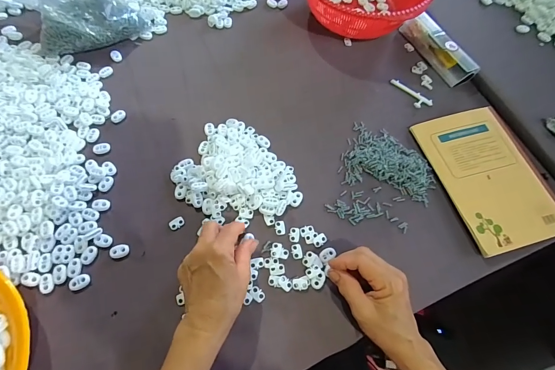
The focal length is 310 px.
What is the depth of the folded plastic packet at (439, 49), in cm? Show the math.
Endpoints: (408, 20), (467, 80)
Physical size ≈ 14.6 cm
Size in pixels = √((467 − 408)² + (80 − 20)²) = 84 px
Distance = focal length × physical size / size in pixels = 310 × 14.6 / 84 = 53.9 cm
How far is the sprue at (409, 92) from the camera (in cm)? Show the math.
Endpoints: (389, 81), (432, 106)
Physical size ≈ 8.2 cm
Size in pixels = √((432 − 389)² + (106 − 81)²) = 50 px
Distance = focal length × physical size / size in pixels = 310 × 8.2 / 50 = 50.8 cm
